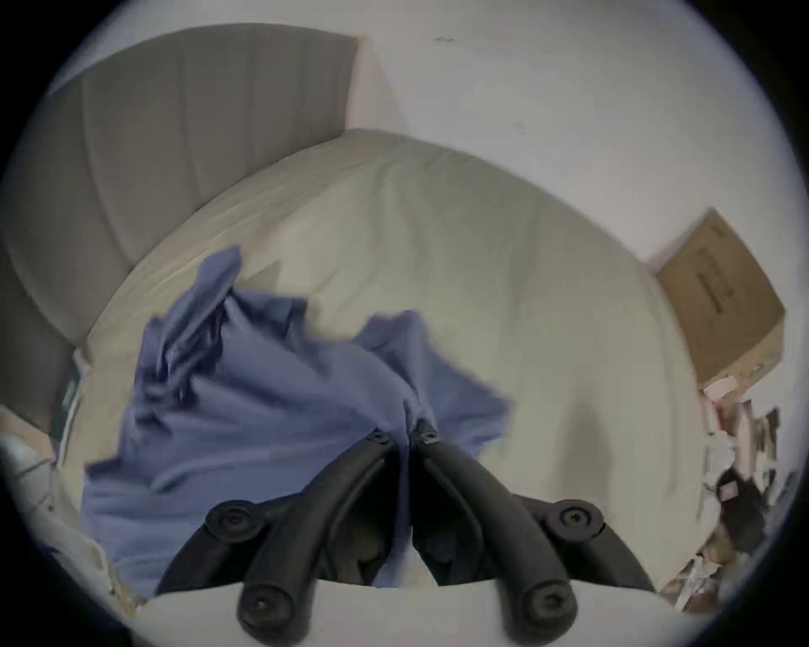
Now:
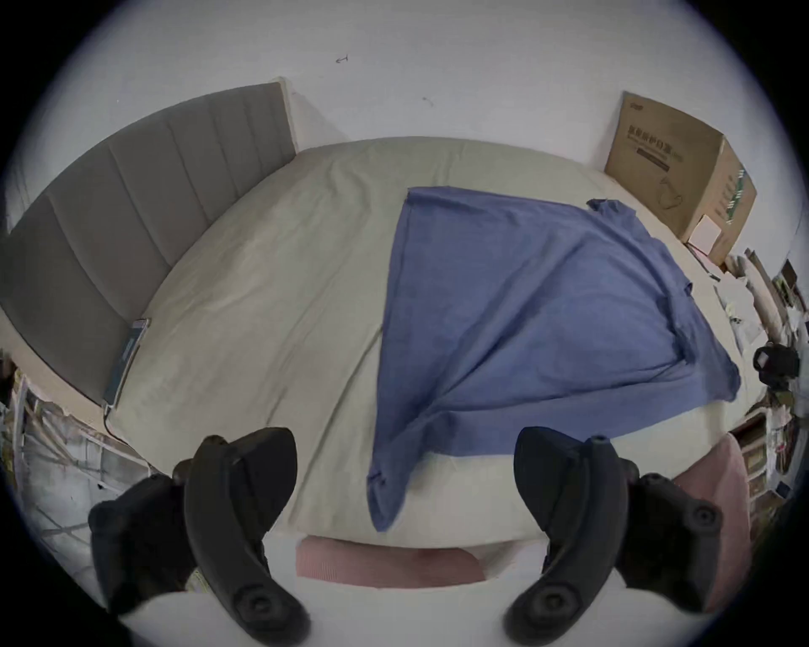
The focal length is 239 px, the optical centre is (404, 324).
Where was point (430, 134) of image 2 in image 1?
[507, 167]
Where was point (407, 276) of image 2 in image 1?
hidden
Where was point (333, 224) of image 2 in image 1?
[362, 324]
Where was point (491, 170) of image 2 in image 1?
[575, 266]
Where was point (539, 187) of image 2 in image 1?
[616, 313]
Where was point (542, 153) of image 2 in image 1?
[613, 238]
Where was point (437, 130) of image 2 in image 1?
[517, 167]
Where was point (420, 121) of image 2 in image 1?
[503, 149]
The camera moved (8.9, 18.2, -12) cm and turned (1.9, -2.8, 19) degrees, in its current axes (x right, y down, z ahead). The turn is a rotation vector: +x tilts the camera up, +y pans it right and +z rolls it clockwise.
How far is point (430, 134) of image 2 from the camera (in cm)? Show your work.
Same point in image 1: (507, 167)
Lens distortion: too large to triangulate
Estimated depth ≈ 79.4 cm
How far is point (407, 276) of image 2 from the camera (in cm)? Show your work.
Same point in image 1: hidden, so can't triangulate
Estimated depth ≈ 27.5 cm
